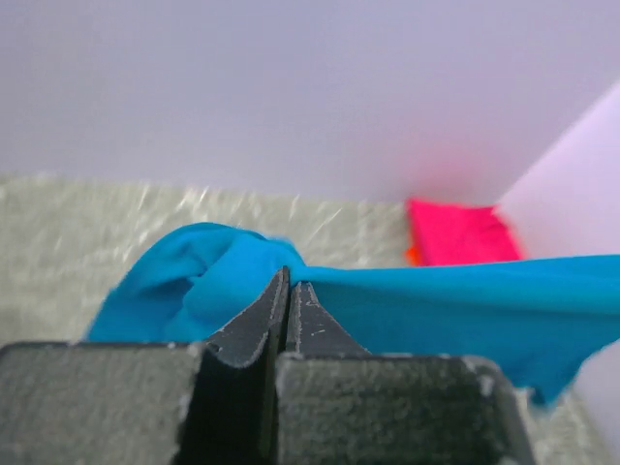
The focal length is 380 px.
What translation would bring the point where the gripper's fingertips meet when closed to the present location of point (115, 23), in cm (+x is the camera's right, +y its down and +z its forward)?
(-23.4, -28.1, 31.7)

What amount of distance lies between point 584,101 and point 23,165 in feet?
3.274

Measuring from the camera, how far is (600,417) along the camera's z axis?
67.2 cm

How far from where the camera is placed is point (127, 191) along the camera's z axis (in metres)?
0.656

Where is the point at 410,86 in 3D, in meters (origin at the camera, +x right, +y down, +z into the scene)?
(0.166, -0.242, 0.616)

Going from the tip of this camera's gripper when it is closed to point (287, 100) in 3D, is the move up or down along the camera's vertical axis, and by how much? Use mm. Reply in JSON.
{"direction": "up", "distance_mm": 230}

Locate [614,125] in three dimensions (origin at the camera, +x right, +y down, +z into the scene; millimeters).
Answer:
(560, -200, 686)

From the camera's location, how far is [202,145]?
25.23 inches

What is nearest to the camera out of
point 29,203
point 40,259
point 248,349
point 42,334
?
point 248,349

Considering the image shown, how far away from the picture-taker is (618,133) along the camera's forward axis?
2.231ft

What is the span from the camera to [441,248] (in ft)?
2.405

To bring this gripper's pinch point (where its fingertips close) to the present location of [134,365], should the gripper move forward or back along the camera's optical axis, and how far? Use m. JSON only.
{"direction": "back", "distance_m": 0.117}

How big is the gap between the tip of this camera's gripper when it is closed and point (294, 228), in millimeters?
577

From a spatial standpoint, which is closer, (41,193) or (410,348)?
(410,348)

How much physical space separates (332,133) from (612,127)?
517 millimetres

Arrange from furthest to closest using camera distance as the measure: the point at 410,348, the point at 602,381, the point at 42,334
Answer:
the point at 602,381 → the point at 42,334 → the point at 410,348

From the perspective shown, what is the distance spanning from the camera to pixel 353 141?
0.692 metres

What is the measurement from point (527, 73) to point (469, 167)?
0.215 meters

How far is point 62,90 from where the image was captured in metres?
0.522

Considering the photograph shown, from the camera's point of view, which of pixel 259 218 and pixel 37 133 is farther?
pixel 259 218

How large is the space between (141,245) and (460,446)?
63.8 cm

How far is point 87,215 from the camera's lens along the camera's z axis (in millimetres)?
604

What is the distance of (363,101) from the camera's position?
62.4 cm

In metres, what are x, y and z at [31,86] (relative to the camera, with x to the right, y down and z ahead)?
(-0.378, -0.202, 0.512)

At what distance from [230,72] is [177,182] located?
0.796 ft

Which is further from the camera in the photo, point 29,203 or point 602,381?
point 602,381

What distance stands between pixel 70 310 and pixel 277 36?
1.538 feet
